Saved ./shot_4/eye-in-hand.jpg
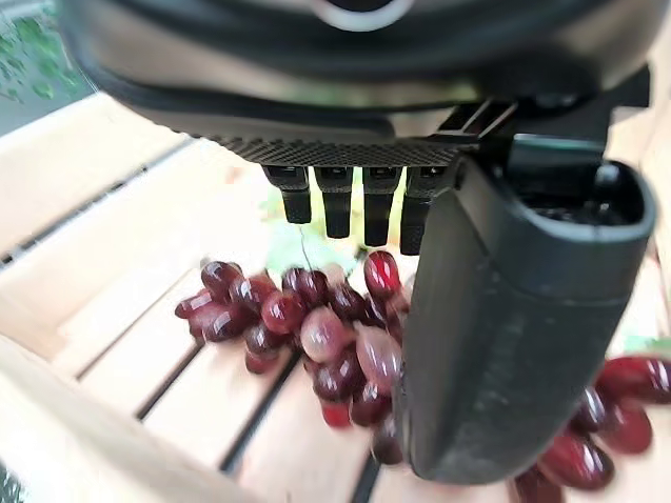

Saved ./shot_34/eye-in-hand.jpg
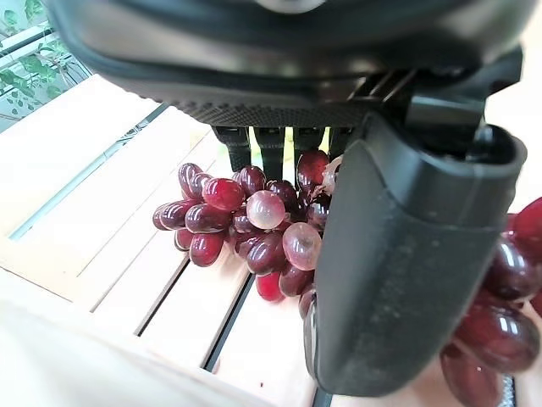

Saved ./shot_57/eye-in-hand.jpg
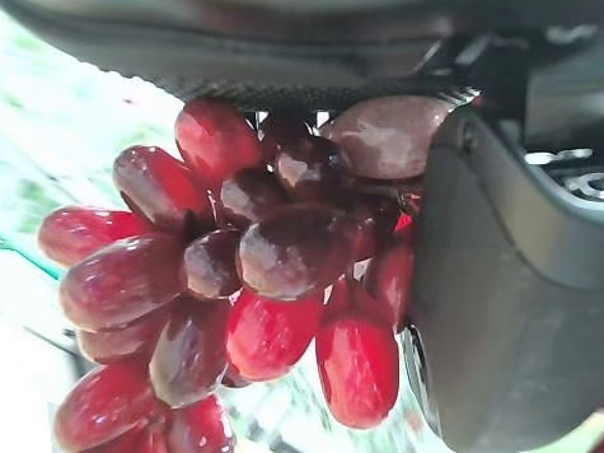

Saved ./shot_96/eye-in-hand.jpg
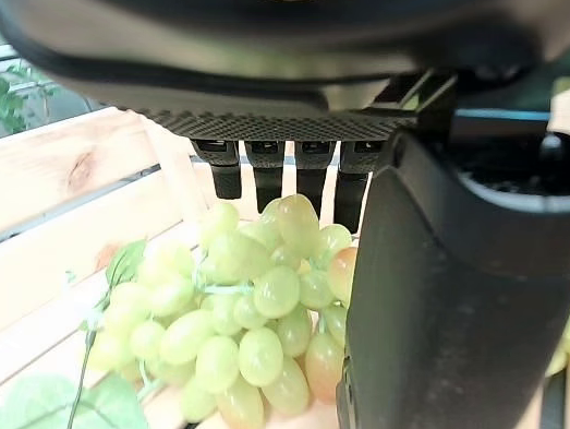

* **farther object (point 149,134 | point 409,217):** Point 149,134.
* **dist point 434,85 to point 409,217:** 2.2 cm.
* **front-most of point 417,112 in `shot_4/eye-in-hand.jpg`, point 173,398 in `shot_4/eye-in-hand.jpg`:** Point 417,112 in `shot_4/eye-in-hand.jpg`.
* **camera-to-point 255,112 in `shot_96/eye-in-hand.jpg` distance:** 6.7 cm.
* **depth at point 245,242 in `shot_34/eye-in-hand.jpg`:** 15.8 cm.
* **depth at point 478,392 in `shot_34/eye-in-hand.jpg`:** 9.8 cm.
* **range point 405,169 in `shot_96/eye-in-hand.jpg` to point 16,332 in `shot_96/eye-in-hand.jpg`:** 32.2 cm.
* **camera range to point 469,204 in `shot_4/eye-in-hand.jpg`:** 6.0 cm.
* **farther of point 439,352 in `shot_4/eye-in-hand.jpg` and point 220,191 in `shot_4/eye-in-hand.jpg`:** Point 220,191 in `shot_4/eye-in-hand.jpg`.
